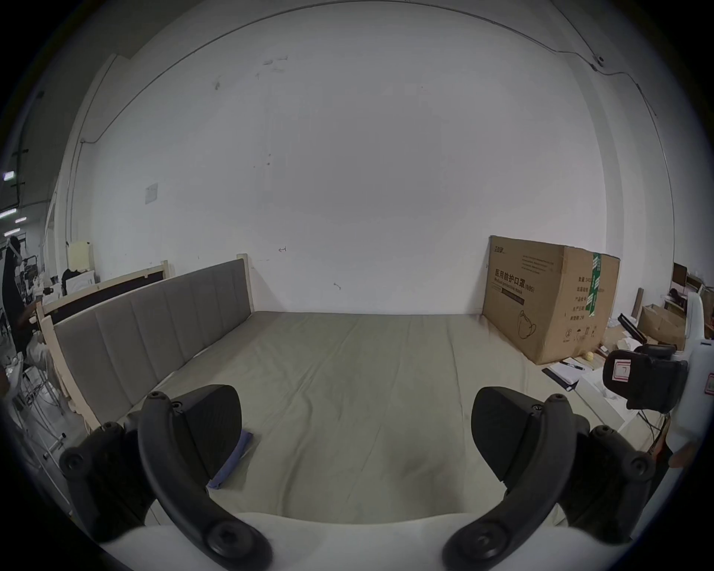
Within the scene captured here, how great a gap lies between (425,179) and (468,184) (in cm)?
26.1

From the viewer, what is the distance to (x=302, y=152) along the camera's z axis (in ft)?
3.47

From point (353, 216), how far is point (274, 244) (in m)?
0.51

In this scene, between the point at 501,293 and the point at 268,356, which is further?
the point at 501,293

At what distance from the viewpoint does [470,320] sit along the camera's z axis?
111.5cm

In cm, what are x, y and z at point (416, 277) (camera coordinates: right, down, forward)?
(34.3, -5.2, 119.2)

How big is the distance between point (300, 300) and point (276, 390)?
2.415 feet

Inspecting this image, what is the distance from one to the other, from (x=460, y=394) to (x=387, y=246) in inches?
33.11

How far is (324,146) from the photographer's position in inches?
40.96

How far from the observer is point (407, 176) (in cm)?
105.1

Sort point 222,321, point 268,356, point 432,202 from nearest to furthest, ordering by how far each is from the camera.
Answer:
point 268,356, point 222,321, point 432,202

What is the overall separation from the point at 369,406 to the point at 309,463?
0.24 m

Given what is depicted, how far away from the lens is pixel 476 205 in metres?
1.05

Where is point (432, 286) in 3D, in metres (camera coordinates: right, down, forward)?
(0.443, -0.003, 1.196)

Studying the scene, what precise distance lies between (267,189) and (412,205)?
860 millimetres

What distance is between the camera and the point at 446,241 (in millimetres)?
1125

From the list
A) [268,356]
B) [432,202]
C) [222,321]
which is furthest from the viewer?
[432,202]

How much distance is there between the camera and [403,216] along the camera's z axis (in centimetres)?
111.4

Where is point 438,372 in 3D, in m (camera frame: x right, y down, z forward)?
(0.292, 0.308, 0.684)

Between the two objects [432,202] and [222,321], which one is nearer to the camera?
[222,321]

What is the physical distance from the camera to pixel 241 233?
1205mm

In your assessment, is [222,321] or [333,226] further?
[333,226]

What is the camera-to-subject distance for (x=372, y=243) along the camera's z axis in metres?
1.17
